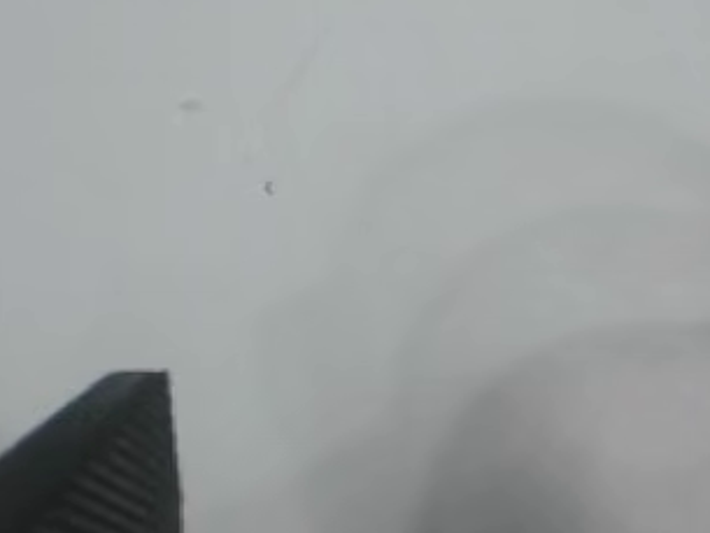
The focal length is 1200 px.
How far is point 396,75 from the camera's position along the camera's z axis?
220mm

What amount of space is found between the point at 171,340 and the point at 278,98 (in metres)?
0.051

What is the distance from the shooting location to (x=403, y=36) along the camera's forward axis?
22.5 cm

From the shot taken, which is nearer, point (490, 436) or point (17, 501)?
point (17, 501)

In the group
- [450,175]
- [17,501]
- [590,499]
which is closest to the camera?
[17,501]

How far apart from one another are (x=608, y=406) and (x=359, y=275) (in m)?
0.045

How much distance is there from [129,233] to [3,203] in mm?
23

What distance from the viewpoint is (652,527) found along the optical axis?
169mm

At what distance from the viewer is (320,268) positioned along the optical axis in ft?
0.649

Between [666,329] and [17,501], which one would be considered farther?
[666,329]

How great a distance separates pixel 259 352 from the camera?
0.623ft

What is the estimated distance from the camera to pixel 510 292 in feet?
0.630

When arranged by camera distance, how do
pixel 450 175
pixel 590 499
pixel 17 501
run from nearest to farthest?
1. pixel 17 501
2. pixel 590 499
3. pixel 450 175

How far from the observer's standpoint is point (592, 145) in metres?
0.208

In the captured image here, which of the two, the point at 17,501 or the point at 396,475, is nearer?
the point at 17,501

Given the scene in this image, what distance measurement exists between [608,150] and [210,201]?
6.9cm

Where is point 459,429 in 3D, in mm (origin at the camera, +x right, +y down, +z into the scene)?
(16, 24, 180)

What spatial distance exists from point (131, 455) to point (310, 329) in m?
0.079

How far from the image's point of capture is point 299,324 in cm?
19.2

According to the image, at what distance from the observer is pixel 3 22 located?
0.770 ft

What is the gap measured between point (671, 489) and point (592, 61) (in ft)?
0.277

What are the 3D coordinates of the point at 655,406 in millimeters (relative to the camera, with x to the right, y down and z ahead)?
(45, 21, 179)

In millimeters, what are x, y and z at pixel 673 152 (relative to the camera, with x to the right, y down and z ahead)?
(56, -20, 205)
